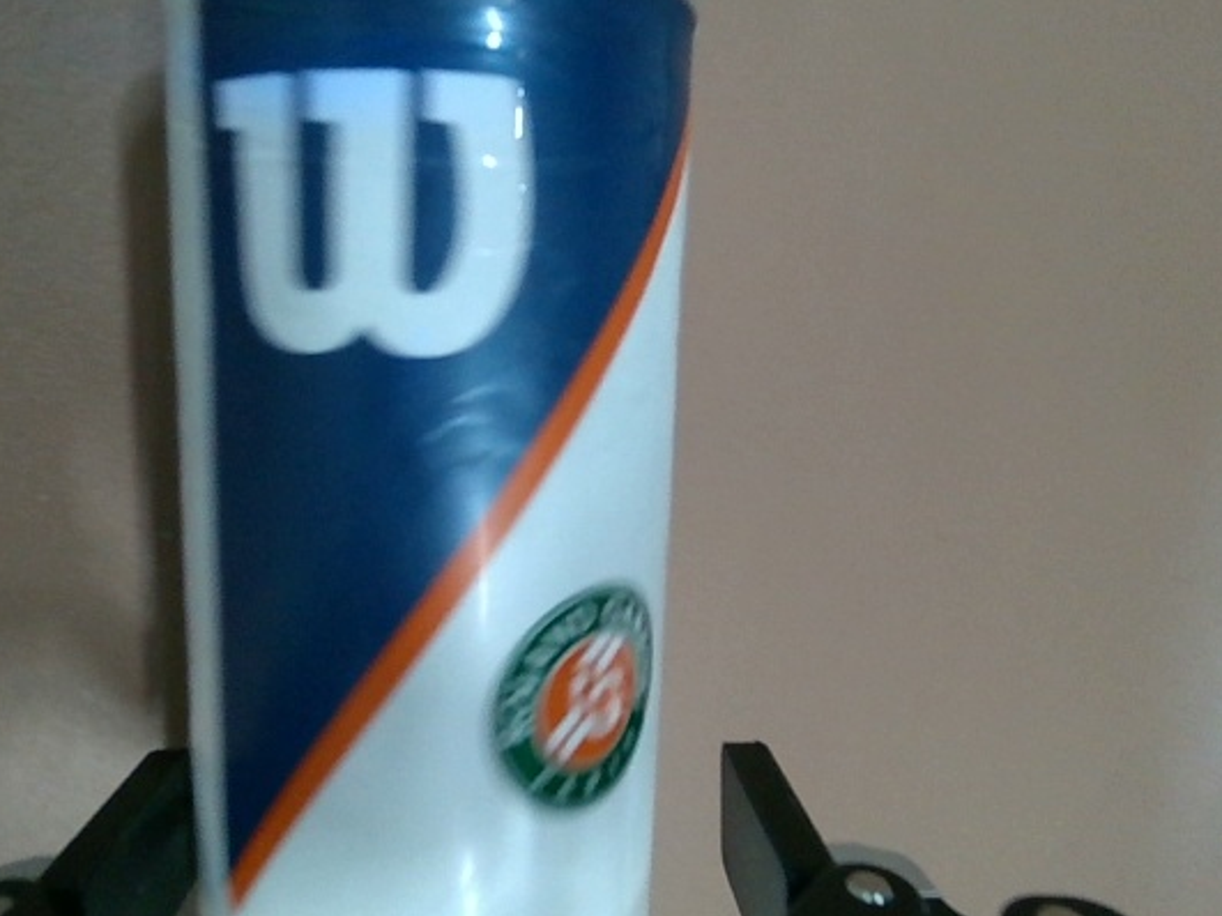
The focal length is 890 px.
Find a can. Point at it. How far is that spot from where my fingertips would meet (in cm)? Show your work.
Where the fingertips would meet: pixel (462, 765), depth ≈ 16.4 cm
Can: pixel (431, 79), depth ≈ 10.2 cm
Forward = object depth - fingertip depth = 10.2 - 16.4 = -6.2 cm
Right of the fingertips ≈ 0.1 cm
Down from the fingertips ≈ -10.1 cm
Straight-line distance = √(forward² + right² + down²) = √((-6.2)² + 0.1² + (-10.1)²) = 11.9 cm
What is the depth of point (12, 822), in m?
0.16
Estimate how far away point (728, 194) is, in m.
0.20
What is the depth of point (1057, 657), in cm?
26.9
